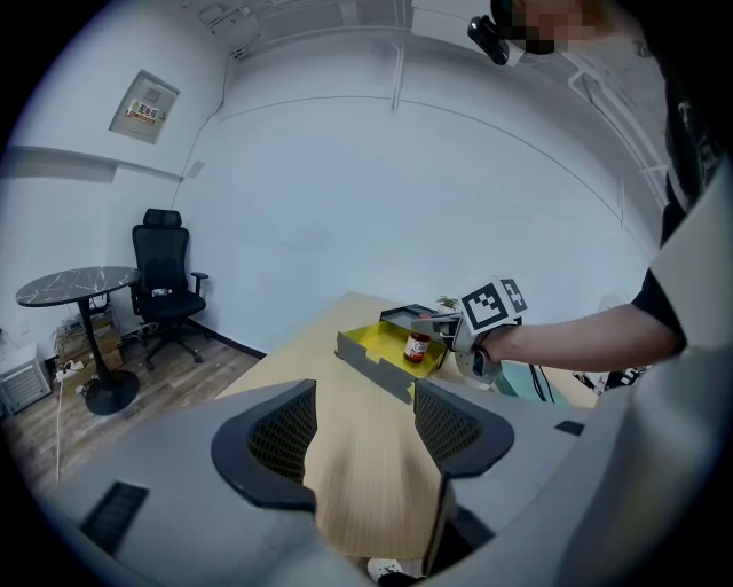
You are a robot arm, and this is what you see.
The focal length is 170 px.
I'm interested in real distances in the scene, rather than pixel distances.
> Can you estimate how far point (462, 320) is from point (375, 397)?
Roughly 19.3 centimetres.
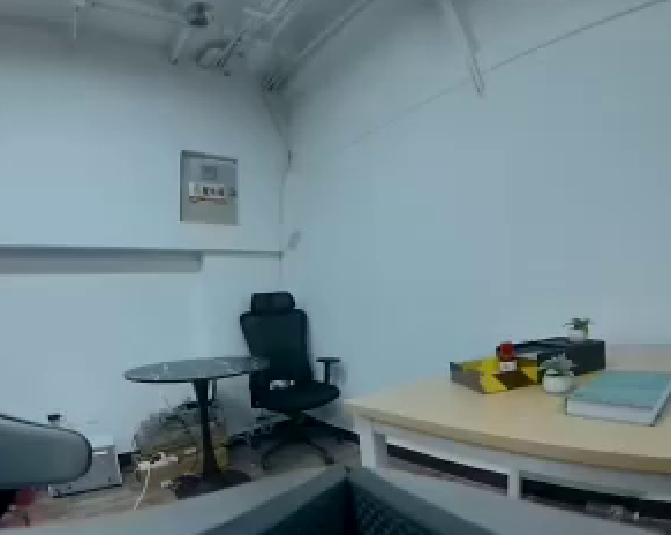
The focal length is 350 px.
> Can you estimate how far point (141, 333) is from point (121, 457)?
Roughly 90.0 centimetres.
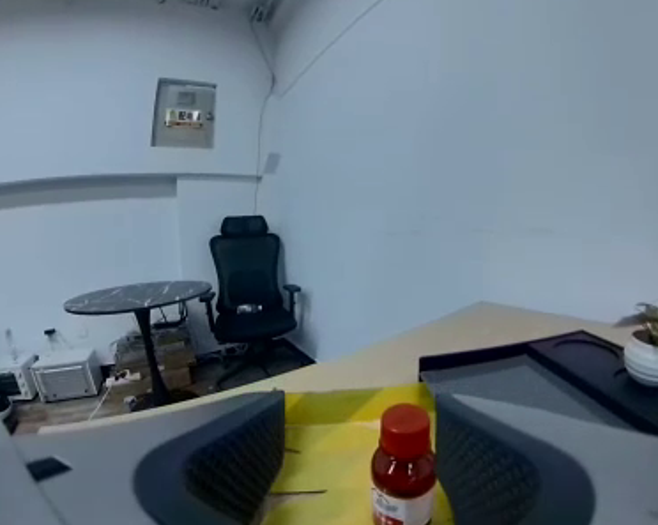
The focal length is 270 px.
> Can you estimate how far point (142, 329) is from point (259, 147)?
Roughly 162.8 centimetres.
